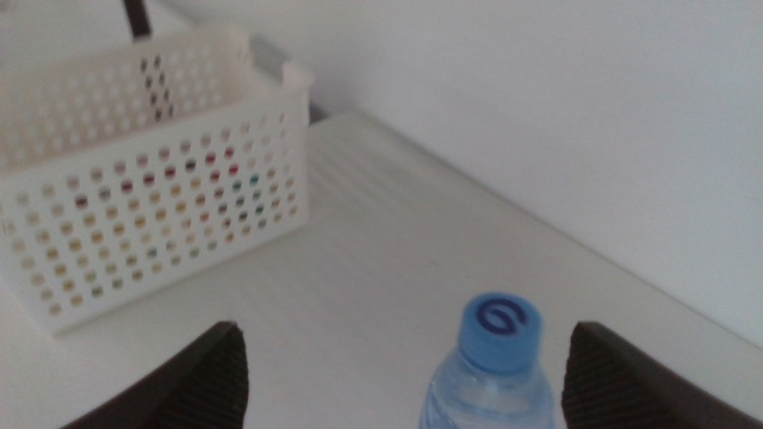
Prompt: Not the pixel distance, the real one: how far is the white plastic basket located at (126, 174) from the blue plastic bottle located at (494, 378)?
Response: ~11.3 in.

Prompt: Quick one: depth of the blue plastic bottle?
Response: ~8.0 in.

